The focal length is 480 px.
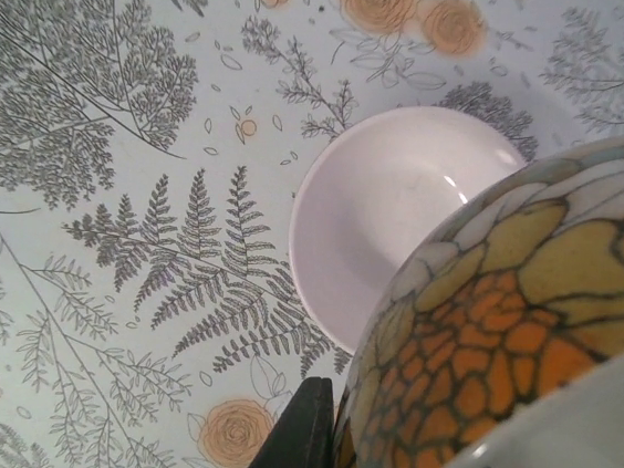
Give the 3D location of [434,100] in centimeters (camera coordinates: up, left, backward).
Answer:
(6.9, -6.3, -24.1)

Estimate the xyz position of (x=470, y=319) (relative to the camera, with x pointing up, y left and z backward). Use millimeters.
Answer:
(-11, -20, -60)

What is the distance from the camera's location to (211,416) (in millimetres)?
253

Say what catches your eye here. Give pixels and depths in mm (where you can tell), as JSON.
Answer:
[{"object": "orange-yellow mosaic bowl", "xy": [592, 295], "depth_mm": 49}, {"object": "plain white bowl", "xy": [376, 218]}]

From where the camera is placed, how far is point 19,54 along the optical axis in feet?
0.74

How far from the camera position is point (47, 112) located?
23.0 centimetres

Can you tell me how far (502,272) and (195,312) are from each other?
0.676ft

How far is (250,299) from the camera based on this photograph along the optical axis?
24.7 centimetres

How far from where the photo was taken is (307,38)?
234 mm

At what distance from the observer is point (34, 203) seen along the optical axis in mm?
234

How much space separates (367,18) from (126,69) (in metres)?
0.12

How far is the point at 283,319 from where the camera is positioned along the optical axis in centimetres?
24.9

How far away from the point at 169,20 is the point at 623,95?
240mm

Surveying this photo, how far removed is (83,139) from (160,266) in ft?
0.23

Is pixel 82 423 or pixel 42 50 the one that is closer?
pixel 42 50

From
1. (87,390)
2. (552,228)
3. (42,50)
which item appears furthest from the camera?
(87,390)

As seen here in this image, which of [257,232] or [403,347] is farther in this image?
[257,232]

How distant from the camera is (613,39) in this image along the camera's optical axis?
0.801 ft
